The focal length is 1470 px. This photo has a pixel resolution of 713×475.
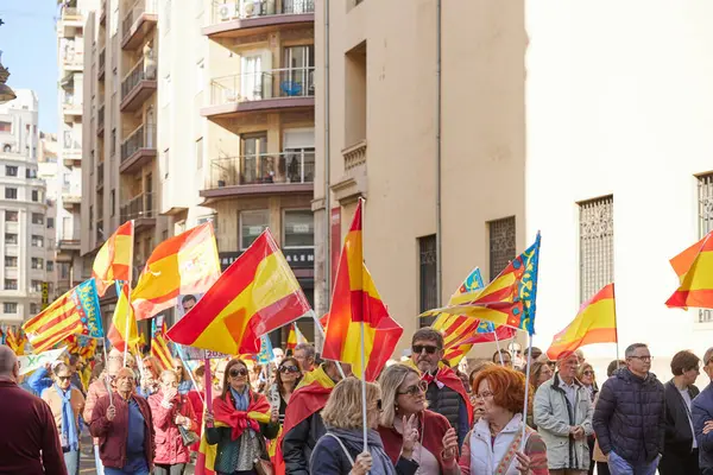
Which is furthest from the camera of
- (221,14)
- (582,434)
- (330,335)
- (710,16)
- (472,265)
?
(221,14)

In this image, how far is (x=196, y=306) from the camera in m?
10.8

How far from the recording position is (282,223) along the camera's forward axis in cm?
4450

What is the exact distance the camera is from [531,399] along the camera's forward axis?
13.3m

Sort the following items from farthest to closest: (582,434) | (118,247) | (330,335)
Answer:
(118,247)
(582,434)
(330,335)

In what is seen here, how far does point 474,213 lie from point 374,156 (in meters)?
5.21

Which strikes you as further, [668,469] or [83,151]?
[83,151]

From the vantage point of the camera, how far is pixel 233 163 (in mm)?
44688

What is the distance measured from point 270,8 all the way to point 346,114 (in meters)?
15.9

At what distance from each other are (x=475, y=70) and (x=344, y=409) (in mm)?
15713

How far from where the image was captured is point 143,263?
177 ft

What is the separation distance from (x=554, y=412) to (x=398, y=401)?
5.58m

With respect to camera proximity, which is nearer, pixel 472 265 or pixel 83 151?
pixel 472 265

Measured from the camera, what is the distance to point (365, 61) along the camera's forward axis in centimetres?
2930

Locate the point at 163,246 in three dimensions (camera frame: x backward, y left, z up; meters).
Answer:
(-15.83, 2.08, -0.10)

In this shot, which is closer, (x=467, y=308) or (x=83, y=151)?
(x=467, y=308)

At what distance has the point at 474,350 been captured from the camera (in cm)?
2261

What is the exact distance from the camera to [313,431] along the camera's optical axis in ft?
30.5

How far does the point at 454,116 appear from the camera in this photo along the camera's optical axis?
23.4 metres

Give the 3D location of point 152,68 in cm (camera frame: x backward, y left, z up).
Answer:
(-5328, 739, 614)

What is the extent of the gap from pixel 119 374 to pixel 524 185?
8923mm

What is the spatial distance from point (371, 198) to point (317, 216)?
3517mm

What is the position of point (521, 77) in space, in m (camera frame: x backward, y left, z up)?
(-20.95, -2.35, 2.28)
